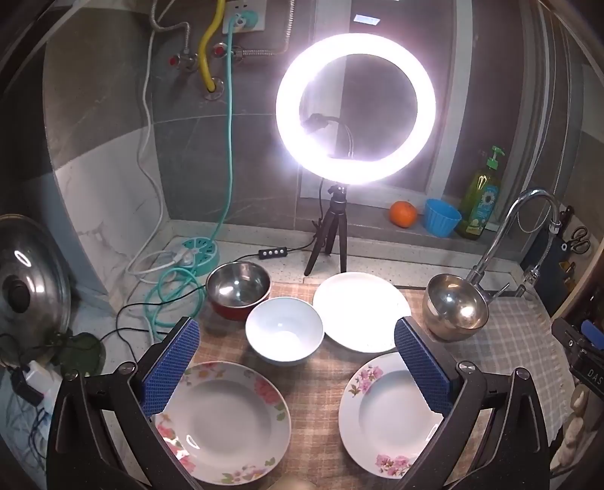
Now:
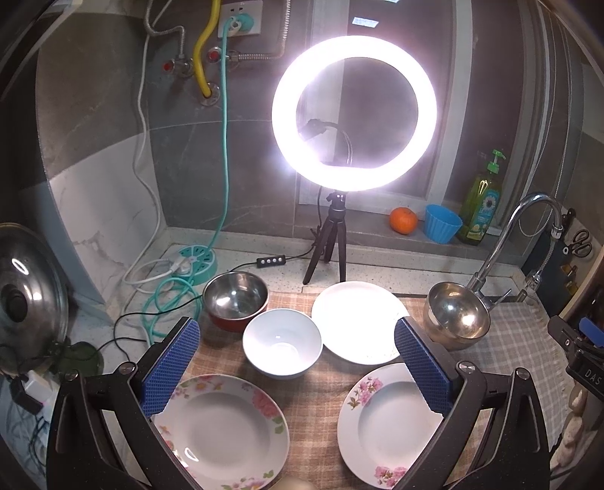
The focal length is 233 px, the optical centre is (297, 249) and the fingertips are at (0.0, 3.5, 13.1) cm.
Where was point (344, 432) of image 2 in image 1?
[345, 420]
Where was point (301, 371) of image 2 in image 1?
[302, 357]
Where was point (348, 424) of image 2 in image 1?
[349, 412]
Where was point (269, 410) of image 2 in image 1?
[271, 397]
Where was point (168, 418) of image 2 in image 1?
[169, 407]
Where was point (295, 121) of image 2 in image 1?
[298, 115]
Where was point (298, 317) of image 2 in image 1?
[300, 306]
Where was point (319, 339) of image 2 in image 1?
[321, 327]
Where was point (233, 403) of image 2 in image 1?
[235, 390]
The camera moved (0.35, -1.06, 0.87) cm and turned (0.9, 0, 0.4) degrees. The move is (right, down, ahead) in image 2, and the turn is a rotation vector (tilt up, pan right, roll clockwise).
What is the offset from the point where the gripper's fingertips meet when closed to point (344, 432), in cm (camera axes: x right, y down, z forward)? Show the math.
In image 1: (345, 420)
Lens distortion: too large to triangulate
Depth by eye ≈ 22.3 cm
Right of the camera ≈ 5.9 cm
Down from the camera ≈ 23.2 cm
From the fingertips = (right, down, depth) - fingertips = (5.9, 23.2, 22.3) - (0.0, 3.5, 13.1) = (5.9, 19.7, 9.2) cm
Between the fingers? no
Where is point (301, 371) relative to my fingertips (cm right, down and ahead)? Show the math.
In image 1: (302, 357)
Lens distortion: too large to triangulate
Depth by eye ≈ 26.3 cm
Right of the camera ≈ 0.4 cm
Down from the camera ≈ 15.2 cm
From the fingertips = (right, down, depth) - fingertips = (0.4, 15.2, 26.3) - (0.0, 3.5, 13.1) = (0.4, 11.7, 13.2) cm
Between the fingers? no
